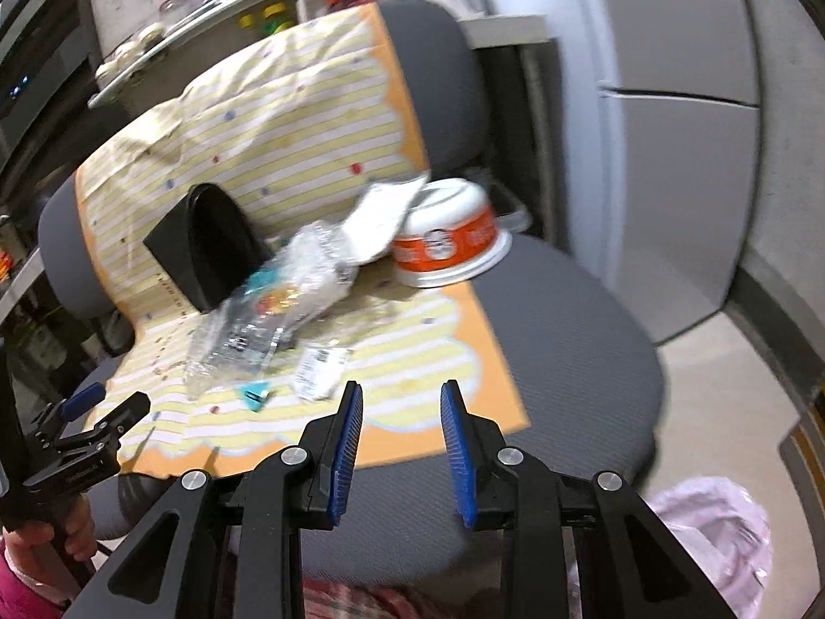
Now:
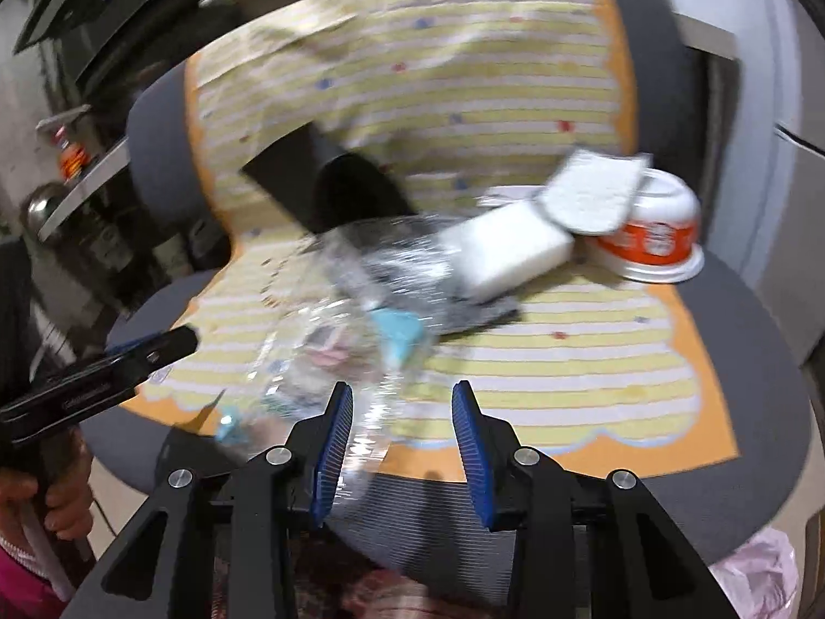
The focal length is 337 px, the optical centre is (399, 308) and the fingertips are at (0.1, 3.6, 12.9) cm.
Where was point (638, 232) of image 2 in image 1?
[417, 244]
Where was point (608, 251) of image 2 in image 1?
[402, 269]
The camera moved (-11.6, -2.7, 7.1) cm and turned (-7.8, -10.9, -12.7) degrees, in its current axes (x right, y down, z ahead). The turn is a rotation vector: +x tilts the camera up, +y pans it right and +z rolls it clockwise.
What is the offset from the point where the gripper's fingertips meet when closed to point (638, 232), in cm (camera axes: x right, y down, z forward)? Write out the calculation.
Same point in image 1: (417, 244)
Lens distortion: too large to triangulate
Estimated depth ≈ 24.1 cm
Right of the camera ≈ 21.5 cm
Down from the camera ≈ -6.8 cm
From the fingertips = (right, down, depth) − fingertips = (21.5, -6.8, 24.1) − (0.1, 3.6, 12.9) = (21.4, -10.4, 11.2) cm
Between the fingers? no
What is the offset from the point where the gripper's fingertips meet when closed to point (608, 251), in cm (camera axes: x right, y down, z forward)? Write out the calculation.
Same point in image 1: (402, 269)
Lens distortion: too large to triangulate
Estimated depth ≈ 27.8 cm
Right of the camera ≈ 20.3 cm
Down from the camera ≈ -5.5 cm
From the fingertips = (right, down, depth) − fingertips = (20.3, -5.5, 27.8) − (0.1, 3.6, 12.9) = (20.2, -9.1, 14.9) cm
Between the fingers? no
